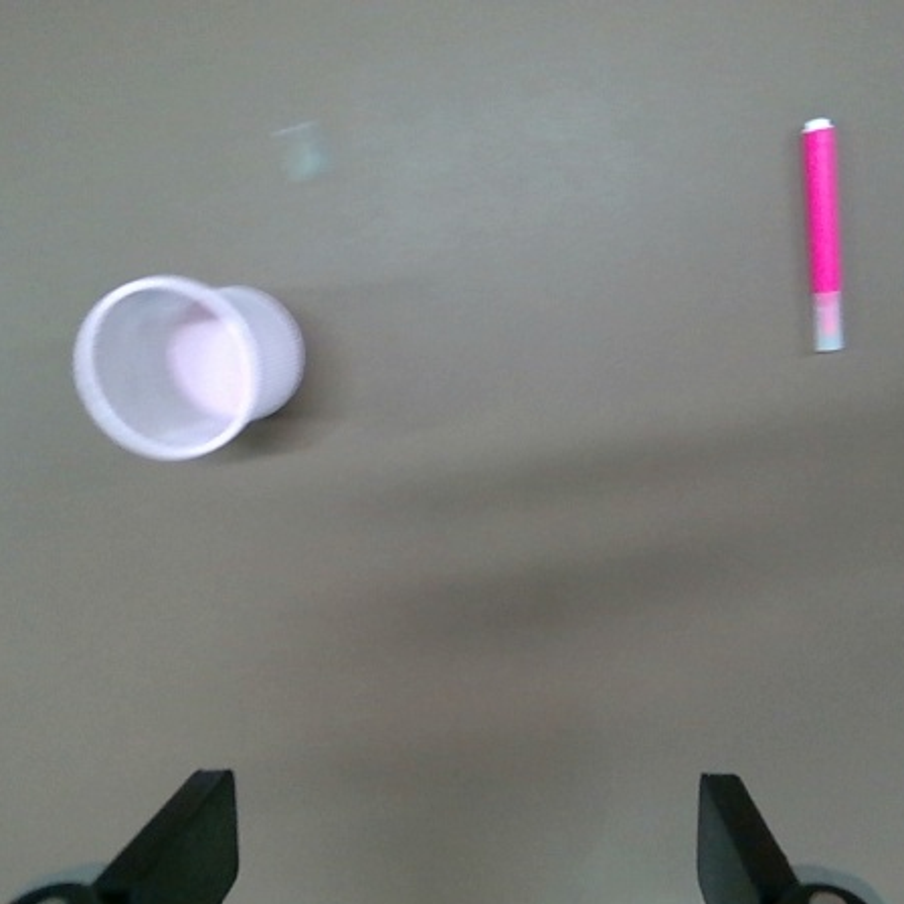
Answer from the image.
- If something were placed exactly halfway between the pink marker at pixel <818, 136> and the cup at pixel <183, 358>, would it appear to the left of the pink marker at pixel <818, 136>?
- Yes.
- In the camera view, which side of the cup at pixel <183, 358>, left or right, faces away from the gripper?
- Left.
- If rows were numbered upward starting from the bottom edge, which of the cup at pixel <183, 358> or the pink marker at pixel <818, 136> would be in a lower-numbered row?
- The cup.
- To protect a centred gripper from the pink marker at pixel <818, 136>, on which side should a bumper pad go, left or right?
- Right.
